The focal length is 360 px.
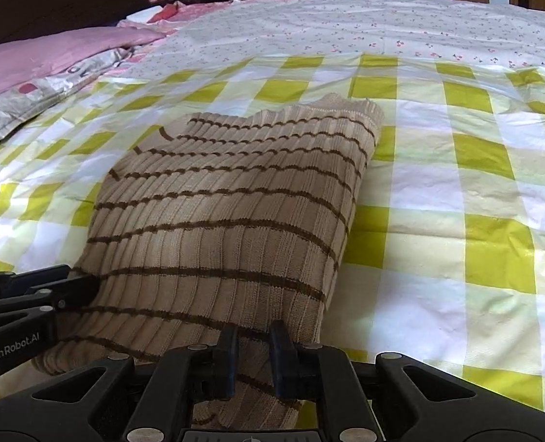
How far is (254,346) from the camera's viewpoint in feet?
0.494

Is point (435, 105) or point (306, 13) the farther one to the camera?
point (306, 13)

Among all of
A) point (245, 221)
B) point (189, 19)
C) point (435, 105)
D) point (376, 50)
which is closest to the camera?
point (245, 221)

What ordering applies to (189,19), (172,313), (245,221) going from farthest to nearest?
(189,19) → (245,221) → (172,313)

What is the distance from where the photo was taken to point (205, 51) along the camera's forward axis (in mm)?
720

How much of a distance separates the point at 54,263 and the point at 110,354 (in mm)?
177

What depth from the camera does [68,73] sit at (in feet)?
2.405

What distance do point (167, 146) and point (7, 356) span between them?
0.698 feet

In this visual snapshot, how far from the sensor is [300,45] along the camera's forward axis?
0.603 meters

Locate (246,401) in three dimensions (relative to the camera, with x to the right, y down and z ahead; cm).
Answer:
(-0.9, 6.9, 12.6)

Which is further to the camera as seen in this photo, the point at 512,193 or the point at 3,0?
the point at 3,0

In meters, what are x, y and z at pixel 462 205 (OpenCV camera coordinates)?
(0.142, -0.013, 0.245)

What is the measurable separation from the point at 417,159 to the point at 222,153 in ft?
0.537

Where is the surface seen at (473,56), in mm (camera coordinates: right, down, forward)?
(321, -266, 472)

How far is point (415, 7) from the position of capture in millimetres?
745

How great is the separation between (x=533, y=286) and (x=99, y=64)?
96.2cm

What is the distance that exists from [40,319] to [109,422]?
0.336ft

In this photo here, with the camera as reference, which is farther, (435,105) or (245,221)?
(435,105)

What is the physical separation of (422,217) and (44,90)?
2.634 ft

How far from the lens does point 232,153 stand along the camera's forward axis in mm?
266

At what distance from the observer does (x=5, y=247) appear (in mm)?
330

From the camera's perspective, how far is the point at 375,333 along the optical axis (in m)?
0.193

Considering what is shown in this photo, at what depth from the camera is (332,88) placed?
1.360 feet
